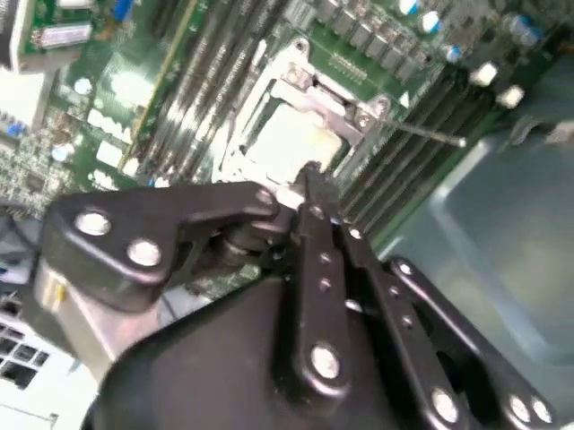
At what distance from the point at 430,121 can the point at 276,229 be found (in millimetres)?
141

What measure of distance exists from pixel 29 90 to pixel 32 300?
6.66 inches

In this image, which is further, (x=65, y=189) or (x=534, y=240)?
(x=65, y=189)

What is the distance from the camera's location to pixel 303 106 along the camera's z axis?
0.20m

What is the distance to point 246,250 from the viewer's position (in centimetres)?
11.0

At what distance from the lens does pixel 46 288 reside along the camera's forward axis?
0.07 meters

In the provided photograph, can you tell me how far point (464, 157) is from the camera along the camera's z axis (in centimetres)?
21.7

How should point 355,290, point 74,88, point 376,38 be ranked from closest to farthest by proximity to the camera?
point 355,290 < point 376,38 < point 74,88

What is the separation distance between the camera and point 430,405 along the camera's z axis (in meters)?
0.06

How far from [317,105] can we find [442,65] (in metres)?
0.07

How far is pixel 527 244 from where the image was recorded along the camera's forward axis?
0.513ft

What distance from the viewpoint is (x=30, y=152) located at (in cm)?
22.1

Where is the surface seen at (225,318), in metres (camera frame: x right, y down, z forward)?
(-0.012, 0.021, 0.070)

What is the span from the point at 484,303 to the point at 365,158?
0.338 ft

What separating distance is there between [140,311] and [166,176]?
15.6 centimetres

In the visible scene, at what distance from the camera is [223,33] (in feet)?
0.60

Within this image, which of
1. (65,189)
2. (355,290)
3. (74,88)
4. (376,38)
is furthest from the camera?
(65,189)

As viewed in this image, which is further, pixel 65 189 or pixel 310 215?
pixel 65 189

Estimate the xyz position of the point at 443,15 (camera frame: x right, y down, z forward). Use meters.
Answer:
(0.080, -0.101, 0.179)

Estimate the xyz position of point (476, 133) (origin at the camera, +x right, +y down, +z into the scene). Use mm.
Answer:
(113, -47, 208)

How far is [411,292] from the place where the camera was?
0.355 feet

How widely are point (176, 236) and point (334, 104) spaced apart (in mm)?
144

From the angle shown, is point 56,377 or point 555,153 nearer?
point 555,153
